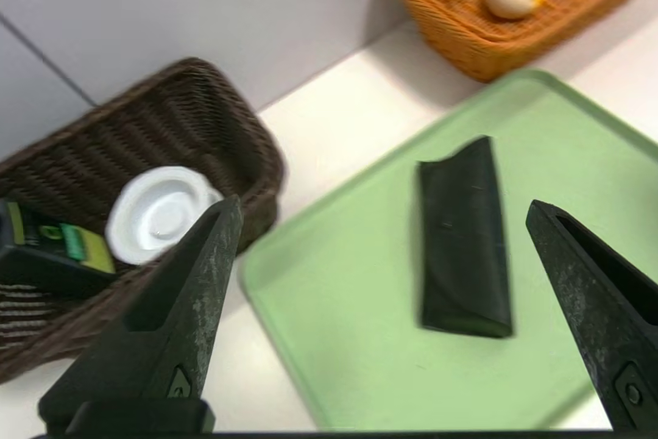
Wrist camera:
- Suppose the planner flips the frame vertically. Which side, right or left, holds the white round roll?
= left
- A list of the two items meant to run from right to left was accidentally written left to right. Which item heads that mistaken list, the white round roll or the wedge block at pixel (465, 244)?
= the white round roll
